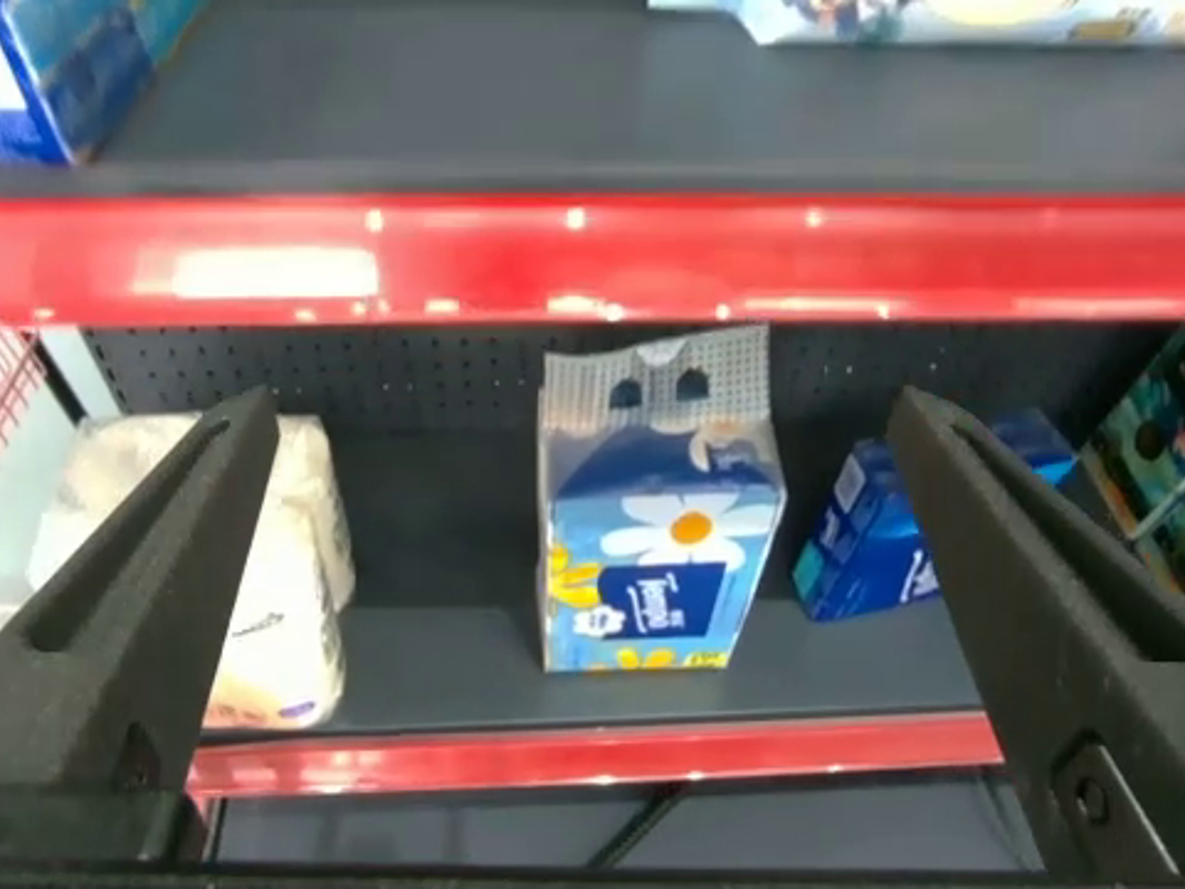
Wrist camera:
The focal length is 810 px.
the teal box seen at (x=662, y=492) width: 13 centimetres
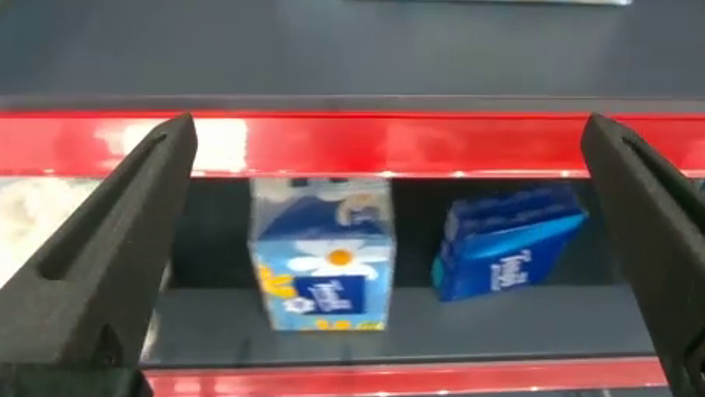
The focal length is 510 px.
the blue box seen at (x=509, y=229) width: 15 centimetres
